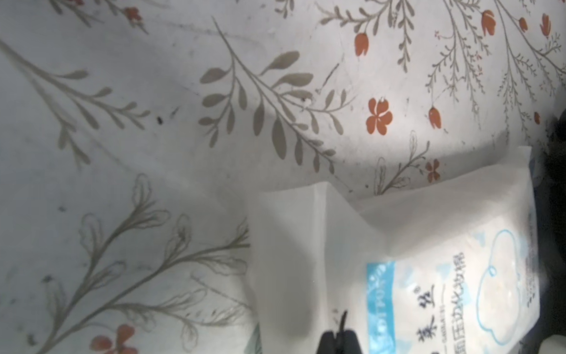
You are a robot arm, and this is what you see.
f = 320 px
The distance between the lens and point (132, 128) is 4.2 inches.
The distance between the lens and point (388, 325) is 4.2 inches.
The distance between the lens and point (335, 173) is 5.3 inches.
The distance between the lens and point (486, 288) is 4.9 inches.
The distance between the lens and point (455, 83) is 6.5 inches.
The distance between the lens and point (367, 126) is 5.6 inches.
